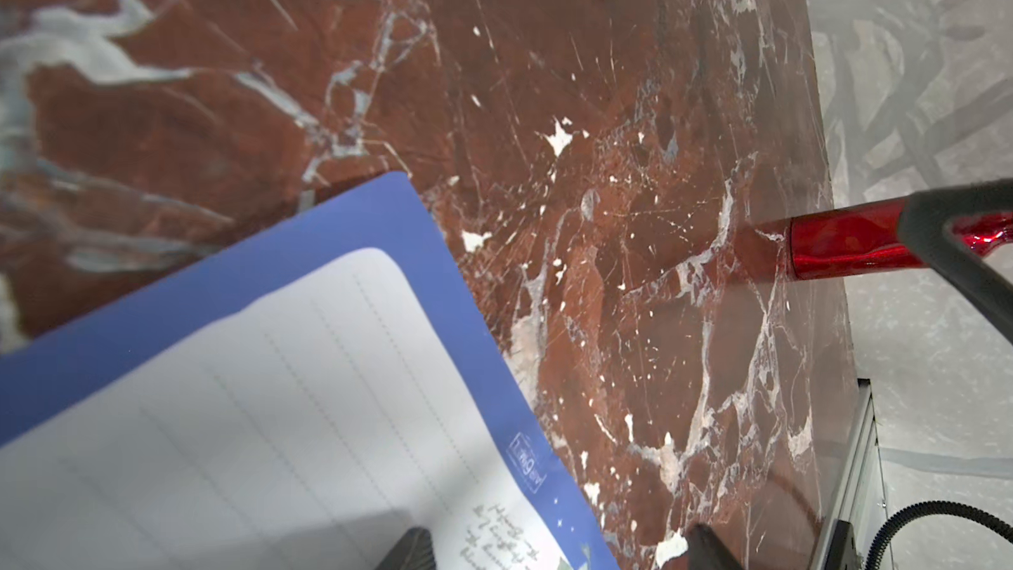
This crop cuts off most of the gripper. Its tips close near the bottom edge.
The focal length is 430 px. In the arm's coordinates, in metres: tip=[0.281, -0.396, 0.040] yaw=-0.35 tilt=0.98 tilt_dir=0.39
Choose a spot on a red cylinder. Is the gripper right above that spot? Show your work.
Red cylinder: pixel (839, 247)
Going straight down, the gripper lands at: (488, 519)
Offset right in the picture ~ 0.280 m
Offset up in the picture ~ 0.114 m
Picture right, in the arm's axes = (cos(yaw), sin(yaw)) = (cos(-0.35), sin(-0.35)) = (0.939, -0.343)
Picture up, in the arm's axes = (-sin(yaw), cos(yaw)) = (0.343, 0.939)
Move = offset right * picture right + offset up * picture up = 0.280 * (0.939, -0.343) + 0.114 * (0.343, 0.939) = (0.302, 0.011) m
Target = tip + move = (0.281, -0.396) + (0.302, 0.011) = (0.583, -0.385) m
Length of the move = sqrt(0.302**2 + 0.011**2) = 0.302 m
Lined up (within 0.02 m)? 0.302 >= 0.02, so no
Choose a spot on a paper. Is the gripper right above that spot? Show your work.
Paper: pixel (252, 421)
Going straight down, the gripper lands at: (488, 519)
Offset right in the picture ~ -0.054 m
Offset up in the picture ~ 0.028 m
Picture right, in the arm's axes = (cos(yaw), sin(yaw)) = (cos(-0.35), sin(-0.35)) = (0.939, -0.343)
Picture up, in the arm's axes = (-sin(yaw), cos(yaw)) = (0.343, 0.939)
Move = offset right * picture right + offset up * picture up = -0.054 * (0.939, -0.343) + 0.028 * (0.343, 0.939) = (-0.041, 0.045) m
Target = tip + move = (0.281, -0.396) + (-0.041, 0.045) = (0.240, -0.351) m
Length of the move = sqrt((-0.041)**2 + 0.045**2) = 0.061 m
Lined up (within 0.02 m)? 0.061 >= 0.02, so no
